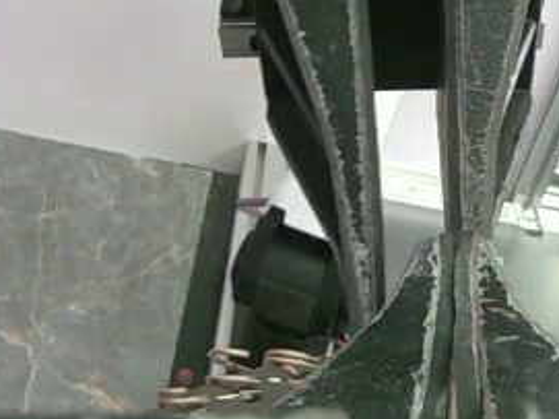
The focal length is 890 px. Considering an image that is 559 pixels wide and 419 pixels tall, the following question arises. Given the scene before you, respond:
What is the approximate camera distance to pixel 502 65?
0.521ft

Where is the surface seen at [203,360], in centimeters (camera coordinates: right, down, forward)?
(-5.1, 10.9, 68.6)

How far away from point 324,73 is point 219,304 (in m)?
0.58

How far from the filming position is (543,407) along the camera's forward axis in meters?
0.08

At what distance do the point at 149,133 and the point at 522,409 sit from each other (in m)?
0.85

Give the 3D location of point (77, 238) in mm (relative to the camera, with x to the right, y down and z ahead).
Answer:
(-156, 22, 764)

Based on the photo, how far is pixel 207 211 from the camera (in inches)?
31.19

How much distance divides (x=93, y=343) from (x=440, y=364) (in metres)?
0.61

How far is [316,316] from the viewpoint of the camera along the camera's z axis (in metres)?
0.59

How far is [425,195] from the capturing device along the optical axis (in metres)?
0.91

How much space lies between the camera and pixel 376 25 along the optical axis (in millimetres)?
202

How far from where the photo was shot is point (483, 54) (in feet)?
0.52

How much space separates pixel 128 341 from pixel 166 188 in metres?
0.19

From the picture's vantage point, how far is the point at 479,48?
159 millimetres

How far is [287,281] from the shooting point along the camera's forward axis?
1.913ft

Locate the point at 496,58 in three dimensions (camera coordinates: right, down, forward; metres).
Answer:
(0.040, -0.028, 0.159)
